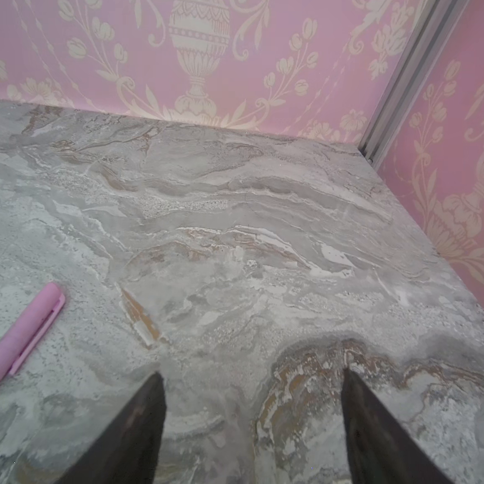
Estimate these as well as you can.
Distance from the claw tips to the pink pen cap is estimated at 15.4 centimeters.
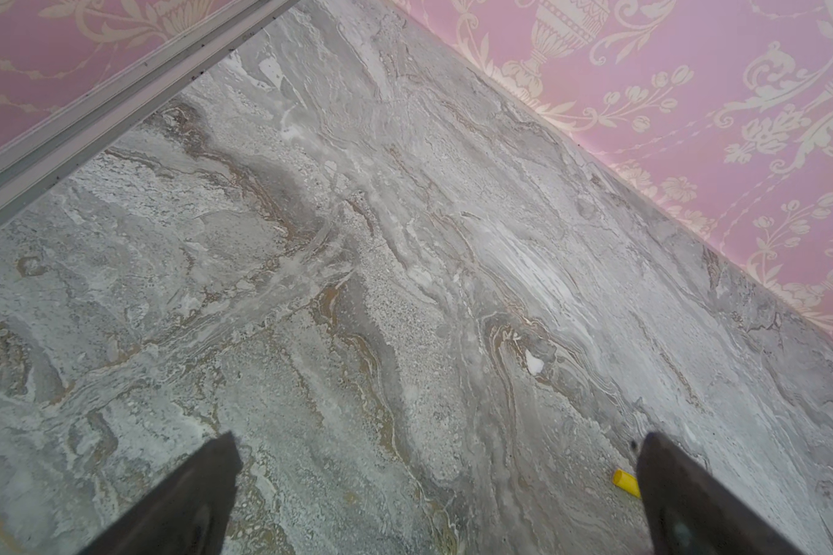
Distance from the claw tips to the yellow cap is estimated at 34.3 centimeters.
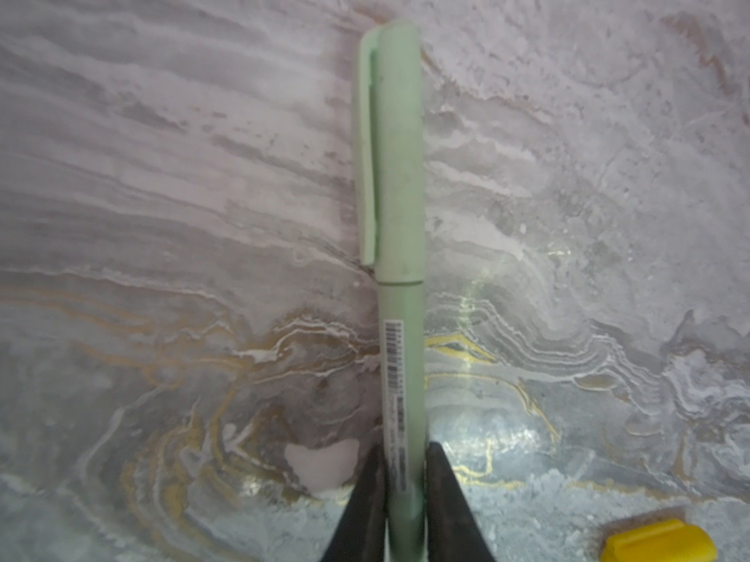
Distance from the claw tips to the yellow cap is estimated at 10.6 centimeters.
